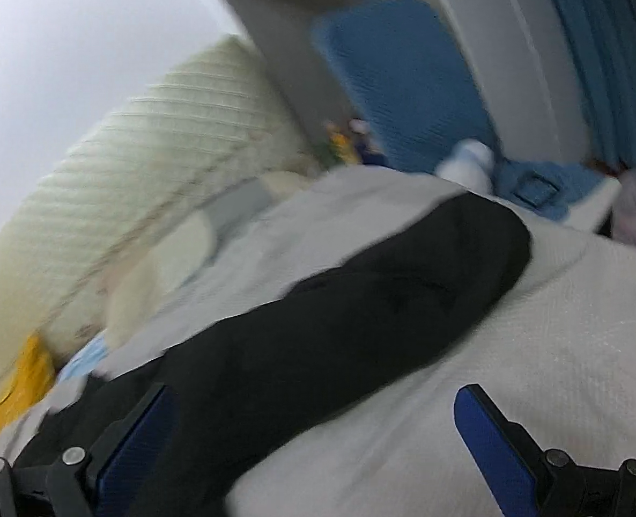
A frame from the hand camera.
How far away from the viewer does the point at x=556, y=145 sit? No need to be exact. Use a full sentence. The camera sees the point at x=556, y=145 at a depth of 922 mm.
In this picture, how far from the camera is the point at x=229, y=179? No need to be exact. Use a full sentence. From where the picture was taken, the point at x=229, y=179 is about 976 mm away.
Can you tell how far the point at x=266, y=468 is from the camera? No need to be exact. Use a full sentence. The image puts the point at x=266, y=468 at a depth of 248 mm.
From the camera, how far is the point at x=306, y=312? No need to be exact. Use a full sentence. From where the picture was taken, the point at x=306, y=312 is about 304 mm away.
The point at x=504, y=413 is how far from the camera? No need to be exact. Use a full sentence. The camera's distance to the point at x=504, y=413 comes out to 192 mm.
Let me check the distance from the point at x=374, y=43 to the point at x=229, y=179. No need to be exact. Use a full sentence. Going straight from the point at x=374, y=43 to the point at x=229, y=179 covers 587 mm.
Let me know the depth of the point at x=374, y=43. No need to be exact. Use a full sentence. In camera coordinates, the point at x=374, y=43 has a depth of 606 mm.
